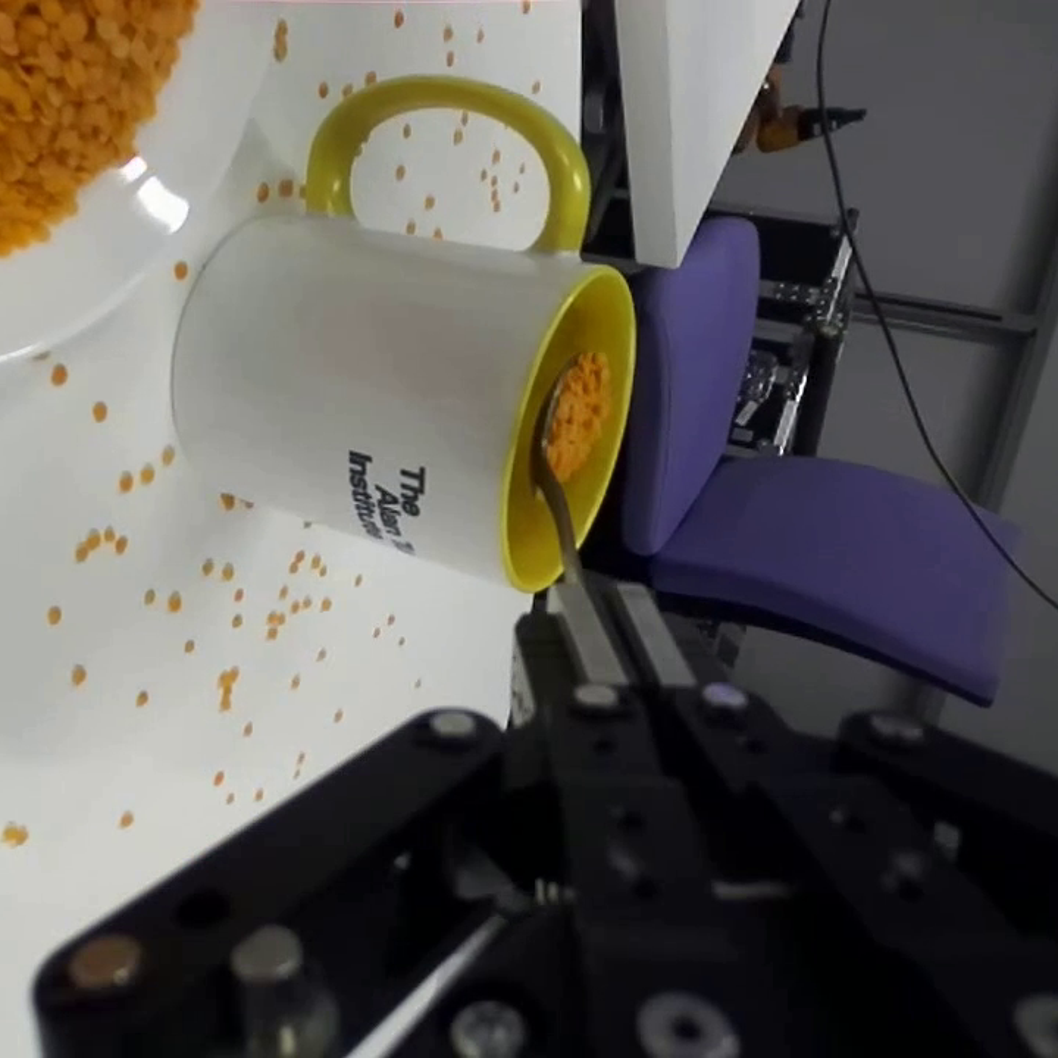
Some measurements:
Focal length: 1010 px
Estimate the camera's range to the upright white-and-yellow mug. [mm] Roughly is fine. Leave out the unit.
229
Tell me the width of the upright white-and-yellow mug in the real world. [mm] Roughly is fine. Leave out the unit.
114
